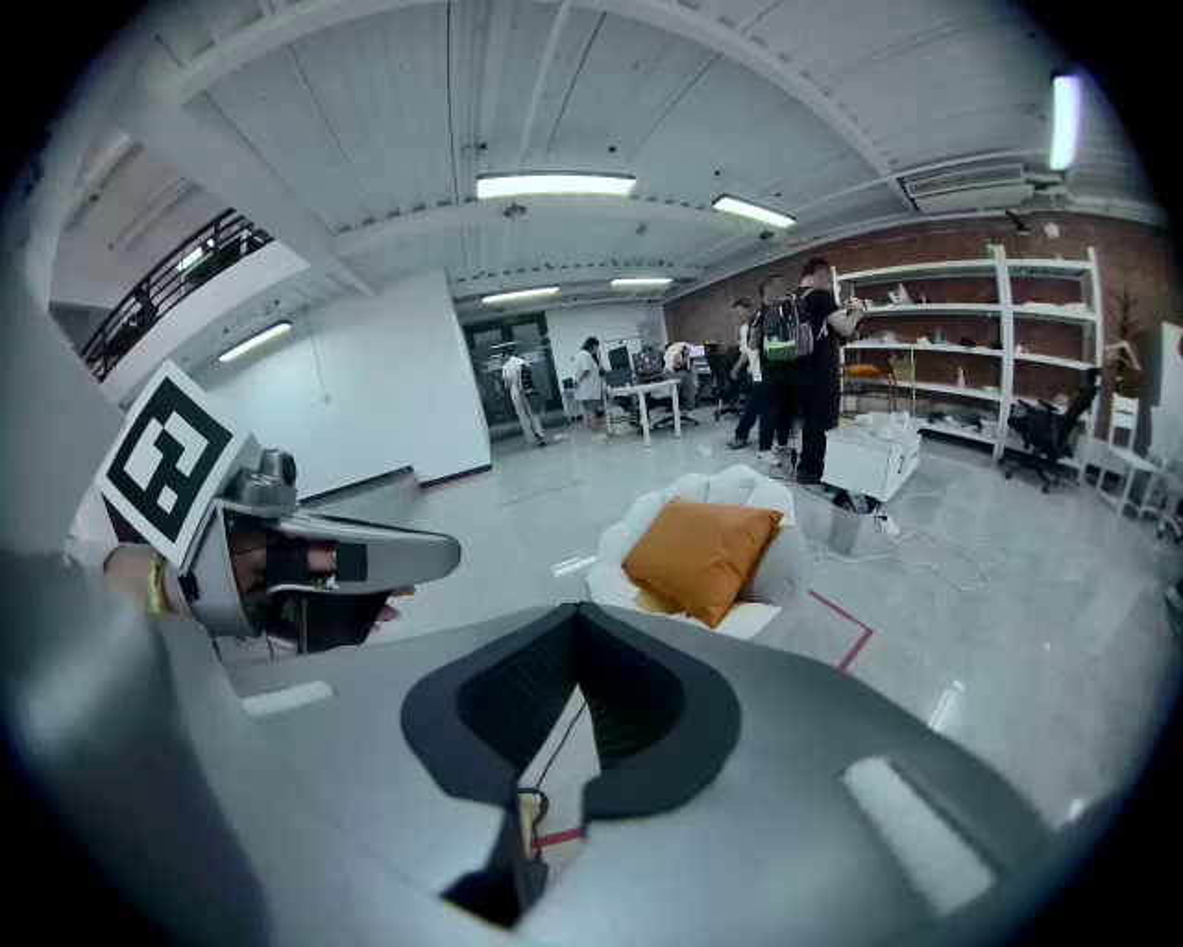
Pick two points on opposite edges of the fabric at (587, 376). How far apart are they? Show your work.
True span ≈ 71.1 cm
Edge pixels: (587, 352), (587, 400)
Apparent span = 400 − 352 = 48 px
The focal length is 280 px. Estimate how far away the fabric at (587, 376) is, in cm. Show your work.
Distance from the camera = focal length × true span ÷ apparent span = 280 × 71.1 ÷ 48 = 414.8 cm
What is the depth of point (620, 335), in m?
5.240
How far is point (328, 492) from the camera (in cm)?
311.0
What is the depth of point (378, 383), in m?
3.052
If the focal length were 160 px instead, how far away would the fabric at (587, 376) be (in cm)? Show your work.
Distance from the camera = focal length × true span ÷ apparent span = 160 × 71.1 ÷ 48 = 237.0 cm
